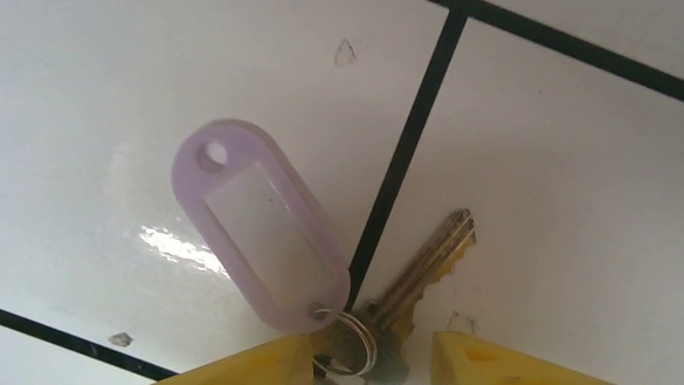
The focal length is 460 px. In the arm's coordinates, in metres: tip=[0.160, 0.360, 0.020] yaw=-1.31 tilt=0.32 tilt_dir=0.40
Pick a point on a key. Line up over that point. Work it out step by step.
Key: pixel (388, 316)
Spot straight below the gripper: (372, 334)
Error right in the picture ≈ 0.003 m
Error up in the picture ≈ 0.004 m
Picture right, in the arm's axes = (cos(yaw), sin(yaw)) = (cos(-1.31), sin(-1.31)) = (0.258, -0.966)
Picture up, in the arm's axes = (-sin(yaw), cos(yaw)) = (0.966, 0.258)
Move = error right * picture right + error up * picture up = 0.003 * (0.258, -0.966) + 0.004 * (0.966, 0.258) = (0.005, -0.002) m
Goal = tip + move = (0.160, 0.360) + (0.005, -0.002) = (0.165, 0.358) m
Distance to move = sqrt(0.005^2 + (-0.002)^2) = 0.005 m
Already lined up (within 0.02 m)? 0.005 < 0.02, so yes
